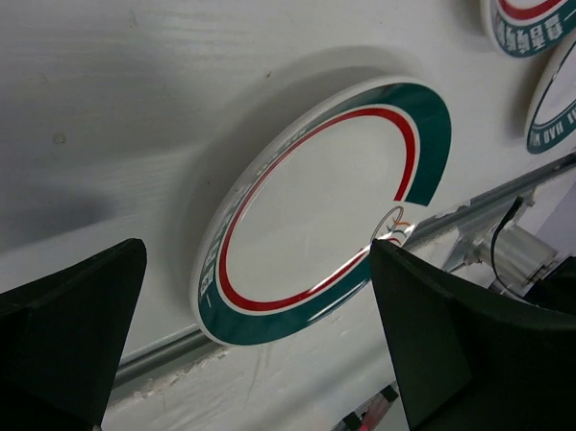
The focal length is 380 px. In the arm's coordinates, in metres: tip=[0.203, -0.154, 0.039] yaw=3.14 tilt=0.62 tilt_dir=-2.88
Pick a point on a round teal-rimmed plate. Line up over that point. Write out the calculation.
Round teal-rimmed plate: at (551, 116)
Going straight down, the gripper lands at: (223, 210)
Gap right in the image ≈ 0.386 m
Gap up in the image ≈ -0.080 m (as if seen from straight overhead; perspective puts the point's pixel above the landing spot)
Image right, in the arm's axes = (cos(yaw), sin(yaw)) = (cos(3.14), sin(3.14)) = (-1.000, 0.002)
Image up, in the arm's axes = (-sin(yaw), cos(yaw)) = (-0.002, -1.000)
Move = gap right · image right + gap up · image up = 0.386 · (-1.000, 0.002) + (-0.080) · (-0.002, -1.000) = (-0.386, 0.081) m
Target = tip + move = (0.203, -0.154) + (-0.386, 0.081) = (-0.183, -0.073) m
Length of the move = √((-0.386)² + 0.081²) = 0.394 m
Lined up before moving (within 0.02 m)? 0.394 ≥ 0.02, so no
